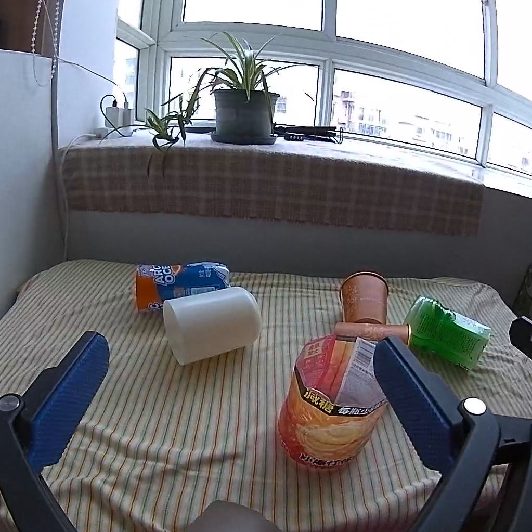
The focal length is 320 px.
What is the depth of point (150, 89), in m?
1.145
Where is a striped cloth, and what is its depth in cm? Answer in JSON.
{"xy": [169, 439], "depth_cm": 24.6}
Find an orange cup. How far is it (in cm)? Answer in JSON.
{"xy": [362, 290], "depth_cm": 38.6}
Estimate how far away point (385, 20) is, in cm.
104.4
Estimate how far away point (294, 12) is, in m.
1.045
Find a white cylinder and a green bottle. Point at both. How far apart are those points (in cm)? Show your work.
White cylinder: pixel (209, 324), depth ≈ 31.7 cm
Green bottle: pixel (440, 331), depth ≈ 32.9 cm
Gap across the image ≈ 28.0 cm
Depth gap = 32.9 − 31.7 = 1.2 cm
Straight-line distance = √(gap across the image² + depth gap²) = √(28.0² + 1.2²) = 28.0 cm
